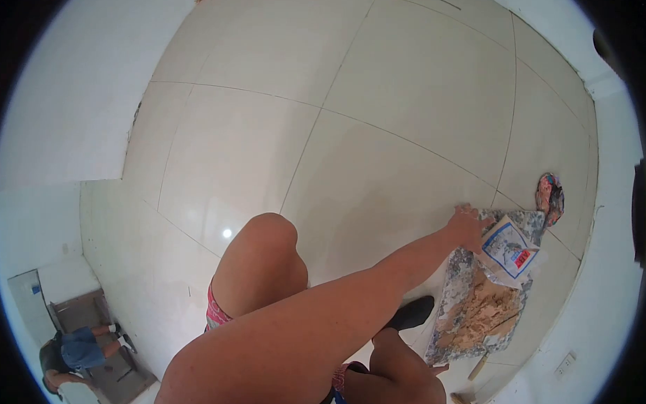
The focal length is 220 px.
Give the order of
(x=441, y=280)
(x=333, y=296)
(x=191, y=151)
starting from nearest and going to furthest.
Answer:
(x=333, y=296) < (x=441, y=280) < (x=191, y=151)

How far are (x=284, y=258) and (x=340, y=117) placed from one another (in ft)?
1.465

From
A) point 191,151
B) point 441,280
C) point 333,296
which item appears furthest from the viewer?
point 191,151

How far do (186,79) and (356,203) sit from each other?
0.895 meters

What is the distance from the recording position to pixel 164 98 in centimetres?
73.1

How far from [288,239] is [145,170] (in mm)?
932

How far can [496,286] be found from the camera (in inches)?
19.95

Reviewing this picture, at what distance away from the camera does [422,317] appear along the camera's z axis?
549 mm

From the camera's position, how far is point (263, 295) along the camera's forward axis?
0.279m

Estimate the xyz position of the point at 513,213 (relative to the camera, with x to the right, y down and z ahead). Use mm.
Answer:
(611, 27, 486)

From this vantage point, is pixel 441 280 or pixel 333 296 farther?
pixel 441 280

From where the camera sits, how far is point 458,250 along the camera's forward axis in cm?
53.4

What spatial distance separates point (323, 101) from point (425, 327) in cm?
79.4

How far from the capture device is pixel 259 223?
333 millimetres

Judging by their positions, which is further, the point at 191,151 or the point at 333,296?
the point at 191,151

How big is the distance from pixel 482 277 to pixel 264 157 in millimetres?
803

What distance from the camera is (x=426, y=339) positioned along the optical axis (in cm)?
56.3

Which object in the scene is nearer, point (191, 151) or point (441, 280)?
point (441, 280)

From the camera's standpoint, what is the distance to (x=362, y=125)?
1.924ft

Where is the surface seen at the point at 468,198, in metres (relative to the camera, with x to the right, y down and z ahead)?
(0.467, -0.016, 0.575)

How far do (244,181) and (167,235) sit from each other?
48.9 centimetres

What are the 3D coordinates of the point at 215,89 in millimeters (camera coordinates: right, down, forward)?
(-408, -435, 667)

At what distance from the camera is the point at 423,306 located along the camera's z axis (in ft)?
1.803
